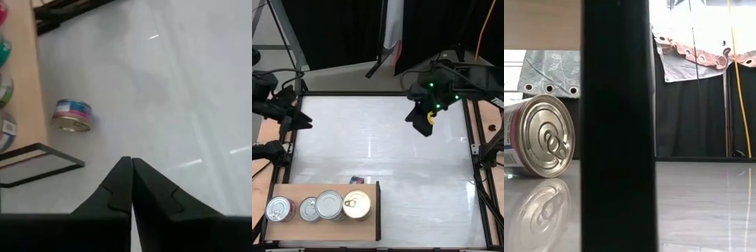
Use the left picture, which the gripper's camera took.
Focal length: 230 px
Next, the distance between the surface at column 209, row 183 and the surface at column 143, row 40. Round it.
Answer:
It's about 36 centimetres.
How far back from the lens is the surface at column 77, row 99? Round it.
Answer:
It's roughly 55 centimetres from the lens.
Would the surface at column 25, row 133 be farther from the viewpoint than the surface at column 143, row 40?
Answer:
nope
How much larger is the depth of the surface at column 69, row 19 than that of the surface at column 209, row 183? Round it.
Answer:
Approximately 20 centimetres.
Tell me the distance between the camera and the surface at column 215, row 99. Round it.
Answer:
Somewhere near 47 centimetres.
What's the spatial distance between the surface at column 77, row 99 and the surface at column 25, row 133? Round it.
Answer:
That's roughly 20 centimetres.
